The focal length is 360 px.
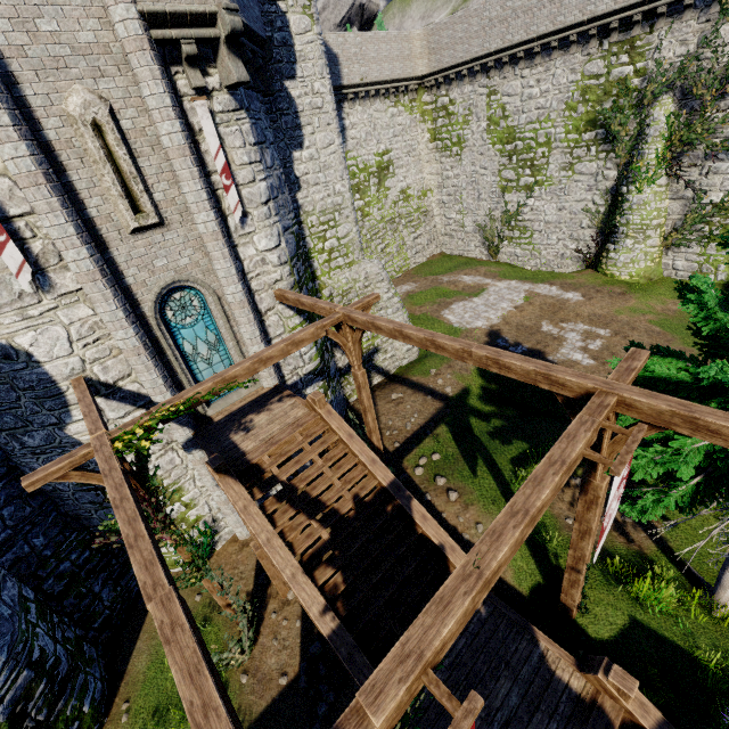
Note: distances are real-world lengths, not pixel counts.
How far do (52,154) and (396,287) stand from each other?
22.2 meters

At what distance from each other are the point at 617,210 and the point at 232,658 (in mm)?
28104

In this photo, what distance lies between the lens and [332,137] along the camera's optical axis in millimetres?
15219

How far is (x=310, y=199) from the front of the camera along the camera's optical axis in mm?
15367

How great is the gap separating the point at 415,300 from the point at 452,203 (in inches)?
444

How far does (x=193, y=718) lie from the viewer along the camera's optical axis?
2883 mm

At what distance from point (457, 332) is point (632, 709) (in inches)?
676

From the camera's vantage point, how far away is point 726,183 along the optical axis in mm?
18719

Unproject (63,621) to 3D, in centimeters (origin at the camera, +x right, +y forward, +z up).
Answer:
(-827, 1000, -705)

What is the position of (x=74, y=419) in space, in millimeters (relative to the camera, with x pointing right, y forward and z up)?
(-7332, 9219, -1397)

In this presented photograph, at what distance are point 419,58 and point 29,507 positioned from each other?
109 ft

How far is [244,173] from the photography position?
33.2 feet

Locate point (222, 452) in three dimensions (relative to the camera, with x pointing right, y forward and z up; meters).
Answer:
(-3.78, 9.71, -2.35)

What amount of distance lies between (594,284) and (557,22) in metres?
14.6

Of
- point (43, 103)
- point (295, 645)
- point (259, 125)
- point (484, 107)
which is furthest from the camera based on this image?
point (484, 107)

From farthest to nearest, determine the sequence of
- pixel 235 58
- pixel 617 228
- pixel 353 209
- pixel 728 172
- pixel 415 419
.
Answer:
pixel 617 228
pixel 728 172
pixel 353 209
pixel 415 419
pixel 235 58

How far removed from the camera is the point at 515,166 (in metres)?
25.7

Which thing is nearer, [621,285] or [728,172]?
[728,172]

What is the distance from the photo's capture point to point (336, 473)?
9305mm

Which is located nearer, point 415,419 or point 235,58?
point 235,58

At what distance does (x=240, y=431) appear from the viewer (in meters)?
10.4

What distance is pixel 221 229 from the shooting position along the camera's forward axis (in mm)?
9641
